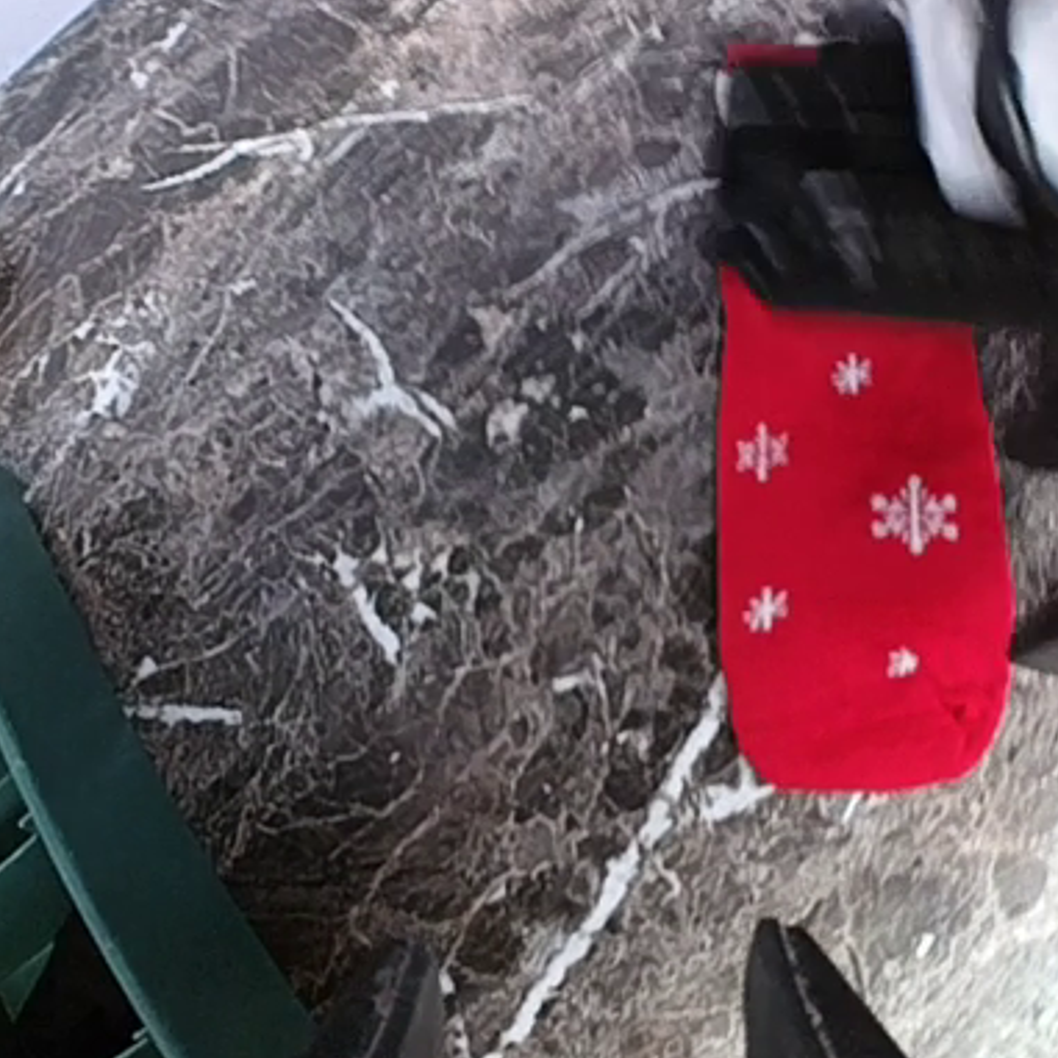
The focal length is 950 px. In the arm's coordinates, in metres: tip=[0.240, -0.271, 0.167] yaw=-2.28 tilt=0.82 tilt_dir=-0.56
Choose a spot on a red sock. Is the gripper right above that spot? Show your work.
Red sock: pixel (862, 542)
Where the gripper would land: (687, 895)
Error right in the image: about 0.052 m
Error up in the image: about 0.091 m
Image right, in the arm's axes = (cos(yaw), sin(yaw)) = (cos(-2.28), sin(-2.28)) = (-0.651, -0.759)
Image up, in the arm's axes = (-sin(yaw), cos(yaw)) = (0.759, -0.651)
Move = error right * image right + error up * image up = 0.052 * (-0.651, -0.759) + 0.091 * (0.759, -0.651) = (0.035, -0.099) m
New position = tip + move = (0.240, -0.271) + (0.035, -0.099) = (0.275, -0.370) m
Distance to move = sqrt(0.035^2 + (-0.099)^2) = 0.105 m
Lined up (within 0.02 m)? 0.105 >= 0.02, so no
